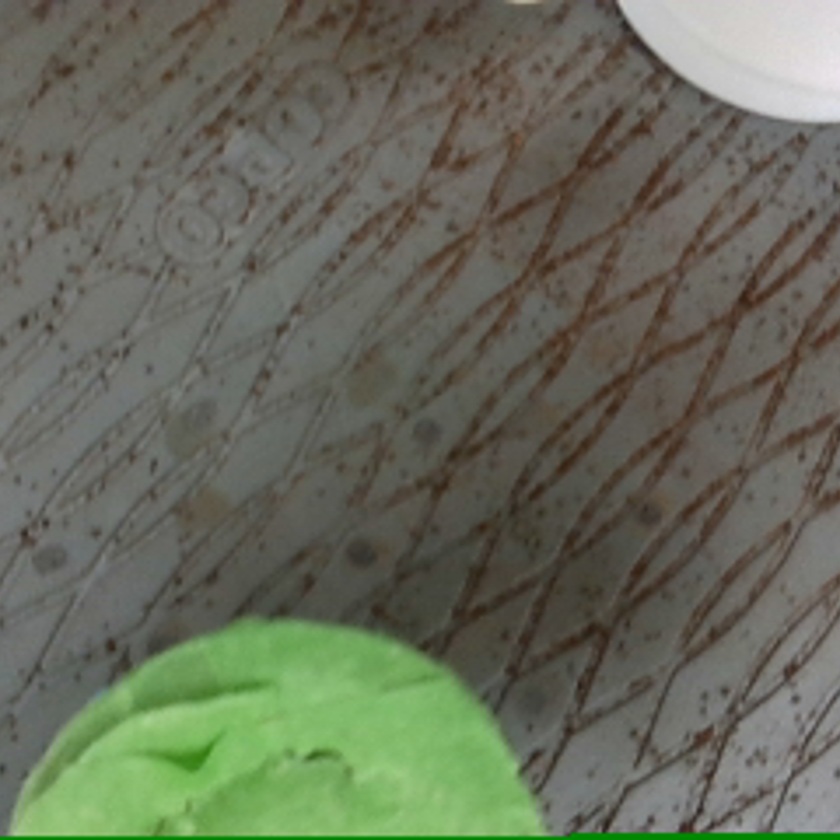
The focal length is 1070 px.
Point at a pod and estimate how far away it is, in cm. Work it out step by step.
Location: (278, 729)
Edge pixels: (61, 728), (498, 728)
Size in the image = 498 - 61 = 437 px
Actual size ≈ 4.1 cm
Depth = focal length · actual size / size in the image = 1070 · 4.1 / 437 = 10.0 cm
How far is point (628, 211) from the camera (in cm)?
15.3
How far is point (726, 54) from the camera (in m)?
0.144
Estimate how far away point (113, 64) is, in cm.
15.3
